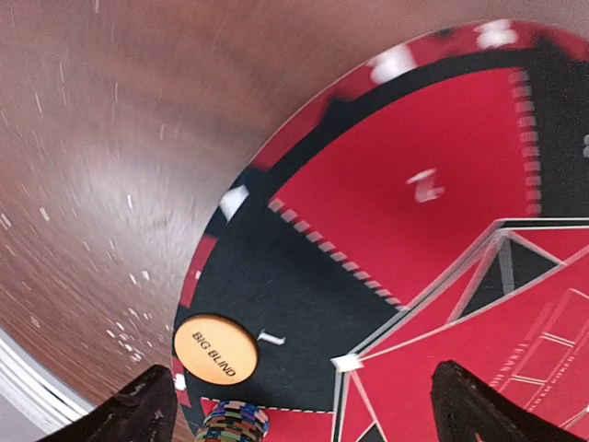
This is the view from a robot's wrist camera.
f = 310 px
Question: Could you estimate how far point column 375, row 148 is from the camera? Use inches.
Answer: ~5.3 in

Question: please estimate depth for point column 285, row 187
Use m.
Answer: ~0.141 m

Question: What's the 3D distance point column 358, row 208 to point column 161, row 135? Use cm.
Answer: ~10.1 cm

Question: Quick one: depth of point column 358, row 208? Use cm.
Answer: ~14.1 cm

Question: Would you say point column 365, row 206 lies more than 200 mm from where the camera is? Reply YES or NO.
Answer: NO

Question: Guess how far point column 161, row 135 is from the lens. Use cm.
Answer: ~13.9 cm

